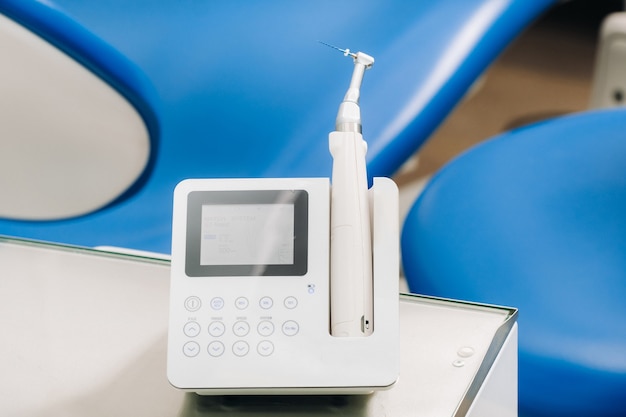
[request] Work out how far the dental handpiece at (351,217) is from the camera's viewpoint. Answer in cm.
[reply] 86.3 cm.
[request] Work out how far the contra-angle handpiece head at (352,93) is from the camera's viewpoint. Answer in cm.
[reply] 90.6 cm.
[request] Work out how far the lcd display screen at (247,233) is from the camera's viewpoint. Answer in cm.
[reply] 87.8 cm.
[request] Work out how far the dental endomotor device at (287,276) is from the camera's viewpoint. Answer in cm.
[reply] 87.1 cm.
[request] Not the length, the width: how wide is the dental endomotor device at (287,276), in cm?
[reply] 17.5 cm.
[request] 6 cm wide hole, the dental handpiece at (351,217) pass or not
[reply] Yes.
